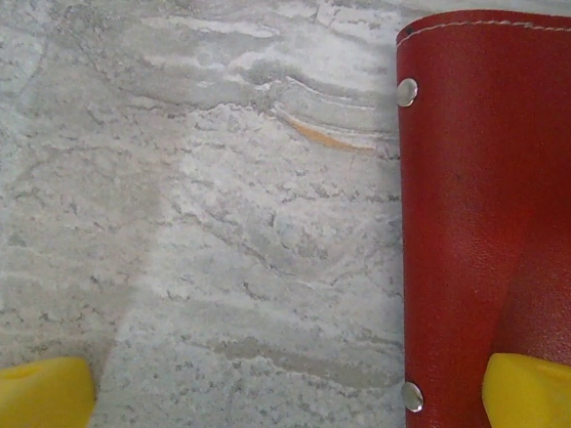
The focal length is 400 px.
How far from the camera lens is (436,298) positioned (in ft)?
0.293

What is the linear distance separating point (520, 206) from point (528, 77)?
0.029 metres

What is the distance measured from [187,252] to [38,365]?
0.127ft

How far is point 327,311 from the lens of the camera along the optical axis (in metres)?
0.101

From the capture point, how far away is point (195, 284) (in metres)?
0.097

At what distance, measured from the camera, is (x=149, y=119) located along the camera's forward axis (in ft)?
0.326

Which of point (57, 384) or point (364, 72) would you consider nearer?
point (57, 384)

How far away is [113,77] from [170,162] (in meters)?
0.026

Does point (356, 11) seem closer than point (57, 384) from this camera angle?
No

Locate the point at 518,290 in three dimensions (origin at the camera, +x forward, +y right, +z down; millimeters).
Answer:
(90, 52, 17)

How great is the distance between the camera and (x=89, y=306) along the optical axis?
94 mm

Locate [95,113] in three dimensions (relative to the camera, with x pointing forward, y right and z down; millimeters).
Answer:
(98, -46, -25)

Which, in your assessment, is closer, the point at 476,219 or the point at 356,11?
the point at 476,219

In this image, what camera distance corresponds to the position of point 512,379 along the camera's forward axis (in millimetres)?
82

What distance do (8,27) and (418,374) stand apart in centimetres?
12.8

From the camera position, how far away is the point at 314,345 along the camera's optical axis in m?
0.099

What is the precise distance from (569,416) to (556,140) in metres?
0.059

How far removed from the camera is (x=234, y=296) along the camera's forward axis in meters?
0.098

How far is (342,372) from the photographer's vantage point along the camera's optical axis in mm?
100

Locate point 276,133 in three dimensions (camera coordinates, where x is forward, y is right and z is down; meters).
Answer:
(0.103, -0.002, -0.020)
